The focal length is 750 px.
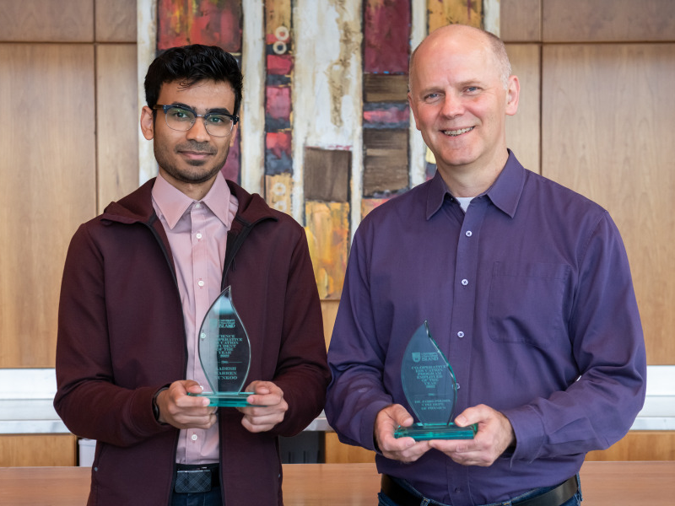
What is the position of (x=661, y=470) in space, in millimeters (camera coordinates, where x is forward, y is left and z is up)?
(2362, -1014, -681)

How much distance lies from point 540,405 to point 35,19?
2.85m

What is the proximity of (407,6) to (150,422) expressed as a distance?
2309 millimetres

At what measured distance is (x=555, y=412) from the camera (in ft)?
4.26

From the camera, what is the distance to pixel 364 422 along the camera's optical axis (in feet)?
4.61

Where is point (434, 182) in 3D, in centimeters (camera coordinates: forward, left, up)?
(158, -20, 15)

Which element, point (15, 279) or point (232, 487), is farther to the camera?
point (15, 279)

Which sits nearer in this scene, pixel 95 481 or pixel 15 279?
pixel 95 481

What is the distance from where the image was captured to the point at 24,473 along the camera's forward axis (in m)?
2.34

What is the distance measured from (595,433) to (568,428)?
5 cm

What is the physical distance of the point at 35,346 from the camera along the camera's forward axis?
10.8ft

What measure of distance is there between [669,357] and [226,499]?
2.55 meters

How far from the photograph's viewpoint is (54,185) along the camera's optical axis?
3283mm

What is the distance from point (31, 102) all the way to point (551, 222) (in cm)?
258

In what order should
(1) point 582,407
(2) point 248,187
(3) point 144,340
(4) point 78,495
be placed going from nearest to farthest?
(1) point 582,407 → (3) point 144,340 → (4) point 78,495 → (2) point 248,187

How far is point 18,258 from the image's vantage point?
3.28 metres

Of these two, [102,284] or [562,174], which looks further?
[562,174]

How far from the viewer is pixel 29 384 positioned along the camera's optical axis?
331cm

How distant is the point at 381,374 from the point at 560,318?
0.38 m

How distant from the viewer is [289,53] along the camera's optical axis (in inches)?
125

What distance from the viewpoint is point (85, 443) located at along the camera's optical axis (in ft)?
9.64

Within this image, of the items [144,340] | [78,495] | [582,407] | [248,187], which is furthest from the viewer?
[248,187]

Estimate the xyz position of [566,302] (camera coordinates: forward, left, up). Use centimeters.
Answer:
(140, -43, -9)
